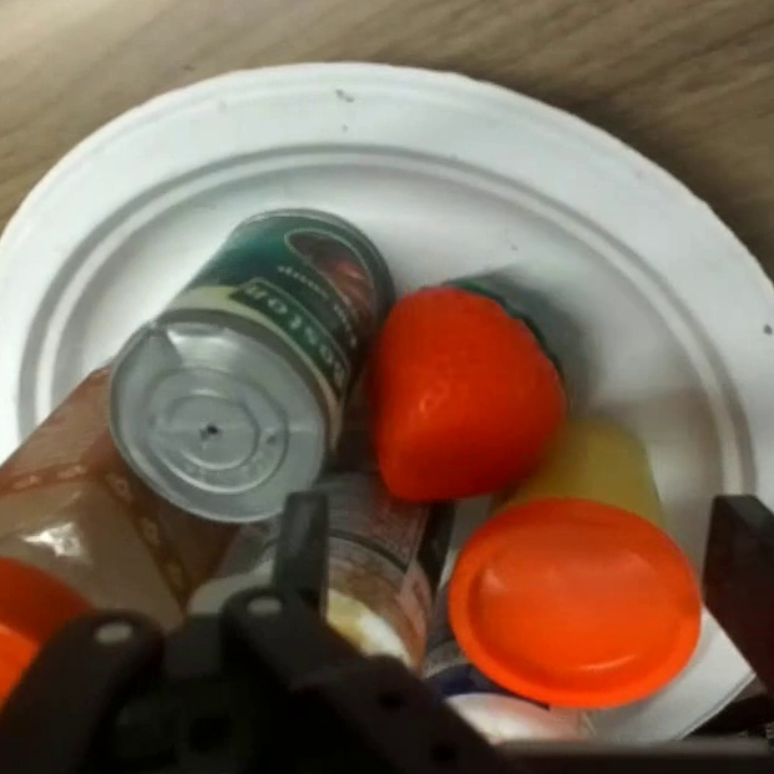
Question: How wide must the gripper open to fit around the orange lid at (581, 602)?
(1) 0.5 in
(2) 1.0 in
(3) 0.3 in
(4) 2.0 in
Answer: 4

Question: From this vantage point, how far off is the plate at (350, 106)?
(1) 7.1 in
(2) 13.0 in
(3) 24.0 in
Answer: 1

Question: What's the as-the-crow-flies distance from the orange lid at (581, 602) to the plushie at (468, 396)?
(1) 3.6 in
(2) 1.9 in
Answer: 2

